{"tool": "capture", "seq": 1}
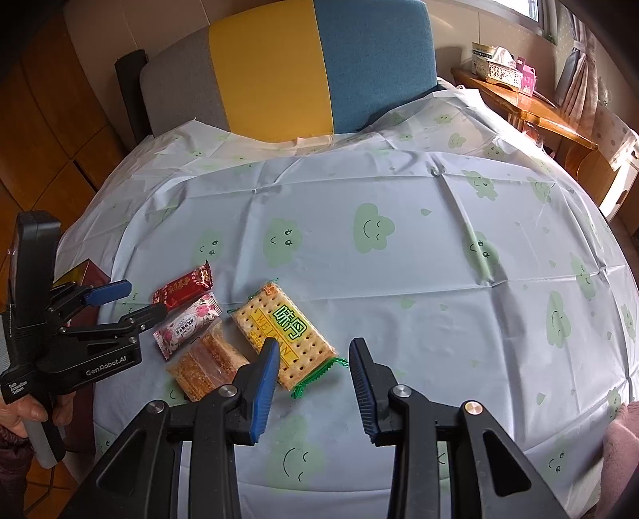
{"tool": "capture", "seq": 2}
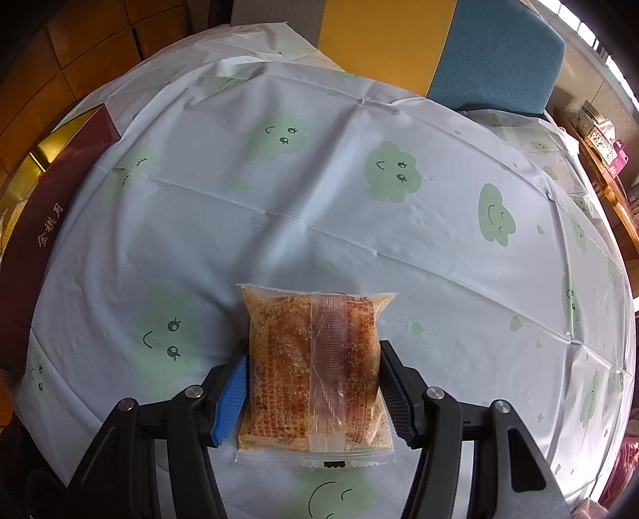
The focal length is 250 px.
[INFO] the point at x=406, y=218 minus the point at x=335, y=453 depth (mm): 58
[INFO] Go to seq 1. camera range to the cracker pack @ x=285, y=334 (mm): 189
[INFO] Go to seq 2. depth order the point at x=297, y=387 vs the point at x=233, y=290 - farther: point at x=233, y=290
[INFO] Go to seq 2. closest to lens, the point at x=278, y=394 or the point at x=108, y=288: point at x=278, y=394
